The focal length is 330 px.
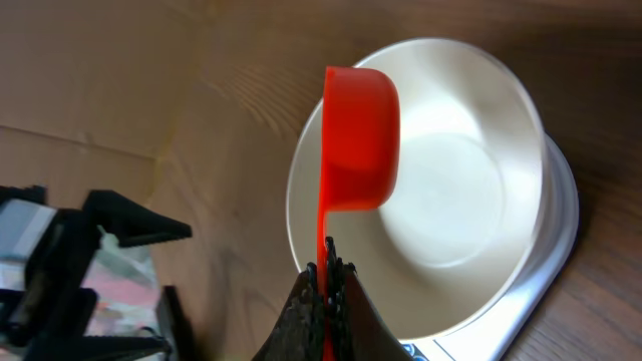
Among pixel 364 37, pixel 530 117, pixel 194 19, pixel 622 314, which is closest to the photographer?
pixel 530 117

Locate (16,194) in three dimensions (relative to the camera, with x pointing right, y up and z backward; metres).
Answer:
(-0.186, -0.009, -0.199)

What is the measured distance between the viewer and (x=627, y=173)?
0.597ft

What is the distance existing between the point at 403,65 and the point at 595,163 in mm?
129

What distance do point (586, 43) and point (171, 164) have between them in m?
0.813

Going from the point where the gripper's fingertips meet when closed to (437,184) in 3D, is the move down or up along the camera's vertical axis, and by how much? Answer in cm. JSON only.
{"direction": "up", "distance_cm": 3.1}

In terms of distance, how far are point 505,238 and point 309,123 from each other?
0.485 ft

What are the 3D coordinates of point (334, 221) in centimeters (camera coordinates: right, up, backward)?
(1.3, -3.3, -25.3)

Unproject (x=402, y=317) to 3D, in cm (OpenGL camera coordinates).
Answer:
(4.8, -7.9, -18.4)

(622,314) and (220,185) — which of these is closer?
(622,314)

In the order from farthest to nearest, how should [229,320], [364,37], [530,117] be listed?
[229,320] → [364,37] → [530,117]

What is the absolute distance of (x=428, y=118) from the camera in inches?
9.08

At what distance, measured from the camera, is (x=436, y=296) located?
0.200 metres

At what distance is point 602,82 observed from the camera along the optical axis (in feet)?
0.651

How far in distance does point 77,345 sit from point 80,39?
713 mm

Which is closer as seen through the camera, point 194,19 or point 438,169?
point 438,169

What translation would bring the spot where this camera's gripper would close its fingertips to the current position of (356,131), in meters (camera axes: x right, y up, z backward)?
(0.012, 0.049, -0.007)

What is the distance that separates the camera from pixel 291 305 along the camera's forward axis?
7.9 cm

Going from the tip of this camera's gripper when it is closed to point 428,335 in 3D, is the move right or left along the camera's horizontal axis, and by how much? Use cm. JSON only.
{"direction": "right", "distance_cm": 5.0}

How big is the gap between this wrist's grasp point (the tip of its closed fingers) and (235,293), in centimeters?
41.6

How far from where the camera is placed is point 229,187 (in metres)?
0.550

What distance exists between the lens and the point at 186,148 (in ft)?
2.464

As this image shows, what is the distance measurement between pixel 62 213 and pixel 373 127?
280mm

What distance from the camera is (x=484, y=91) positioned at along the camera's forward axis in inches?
6.88

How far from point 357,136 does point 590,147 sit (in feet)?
0.594

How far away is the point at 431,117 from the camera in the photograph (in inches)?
9.01

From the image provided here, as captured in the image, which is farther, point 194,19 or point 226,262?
point 194,19
